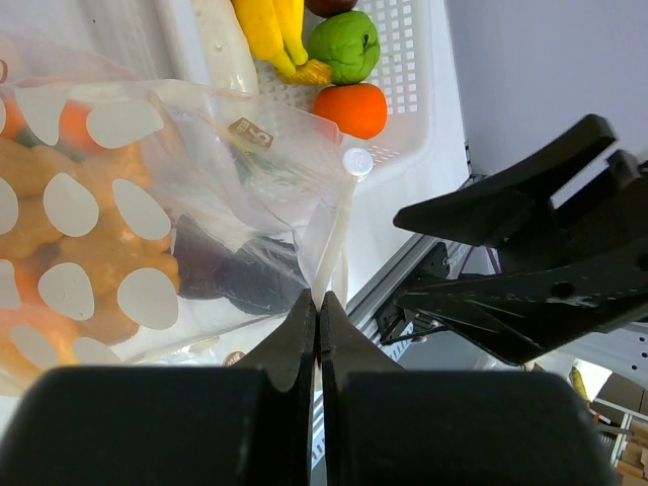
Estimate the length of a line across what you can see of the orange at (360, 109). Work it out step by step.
True span ≈ 7.5 cm
Edge pixels: (317, 95), (387, 118)
Span in pixels = √((387 − 317)² + (118 − 95)²) = 74 px
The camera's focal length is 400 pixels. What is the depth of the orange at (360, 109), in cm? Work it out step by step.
Distance from the camera = focal length × true span ÷ span in pixels = 400 × 7.5 ÷ 74 = 40.5 cm
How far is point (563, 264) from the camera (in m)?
0.214
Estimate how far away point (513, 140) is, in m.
0.721
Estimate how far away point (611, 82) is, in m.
0.579
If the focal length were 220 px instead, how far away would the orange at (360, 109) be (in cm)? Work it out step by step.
Distance from the camera = focal length × true span ÷ span in pixels = 220 × 7.5 ÷ 74 = 22.3 cm
